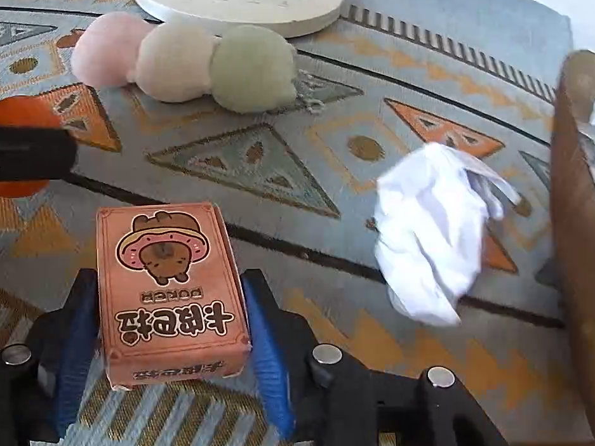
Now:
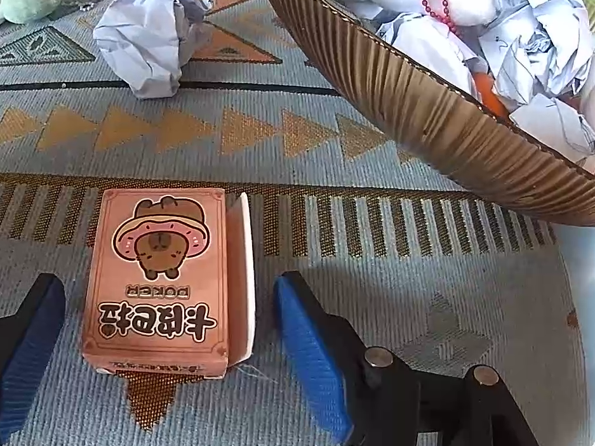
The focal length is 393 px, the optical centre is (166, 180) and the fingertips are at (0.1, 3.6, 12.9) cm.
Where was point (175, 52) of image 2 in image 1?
[468, 282]
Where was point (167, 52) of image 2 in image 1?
[460, 284]
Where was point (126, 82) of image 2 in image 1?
[389, 284]
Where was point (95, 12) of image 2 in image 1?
[329, 123]
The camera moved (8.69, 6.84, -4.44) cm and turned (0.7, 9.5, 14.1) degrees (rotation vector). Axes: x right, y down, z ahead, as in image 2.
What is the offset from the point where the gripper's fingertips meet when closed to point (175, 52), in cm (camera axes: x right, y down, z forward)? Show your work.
Same point in image 1: (468, 282)
Lens distortion: too large to triangulate
Estimated depth ≈ 16.2 cm
Right of the camera ≈ 0.4 cm
Down from the camera ≈ -5.5 cm
From the fingertips = (right, down, depth) - fingertips = (0.4, -5.5, 16.2) - (0.1, 3.6, 12.9) = (0.3, -9.1, 3.3) cm
Between the fingers? no
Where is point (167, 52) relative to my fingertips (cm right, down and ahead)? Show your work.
Same point in image 1: (460, 284)
Lens distortion: too large to triangulate
Estimated depth ≈ 16.3 cm
Right of the camera ≈ 0.1 cm
Down from the camera ≈ -5.5 cm
From the fingertips = (right, down, depth) - fingertips = (0.1, -5.5, 16.3) - (0.1, 3.6, 12.9) = (0.0, -9.1, 3.4) cm
Between the fingers? no
